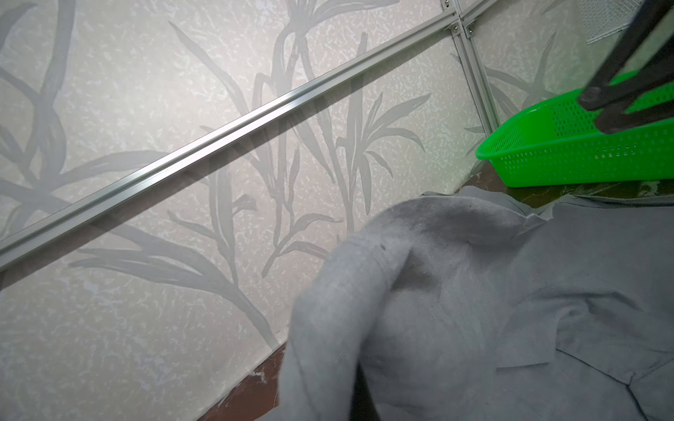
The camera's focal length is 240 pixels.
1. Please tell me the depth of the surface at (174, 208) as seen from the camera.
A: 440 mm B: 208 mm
A: 440 mm
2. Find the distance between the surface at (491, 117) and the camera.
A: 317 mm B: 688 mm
B: 688 mm
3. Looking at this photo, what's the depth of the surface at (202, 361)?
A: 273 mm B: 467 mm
B: 467 mm
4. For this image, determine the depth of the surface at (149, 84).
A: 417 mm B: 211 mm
A: 417 mm
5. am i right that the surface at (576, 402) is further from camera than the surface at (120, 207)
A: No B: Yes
A: No
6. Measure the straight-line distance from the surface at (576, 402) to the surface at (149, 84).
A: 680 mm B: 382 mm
A: 680 mm
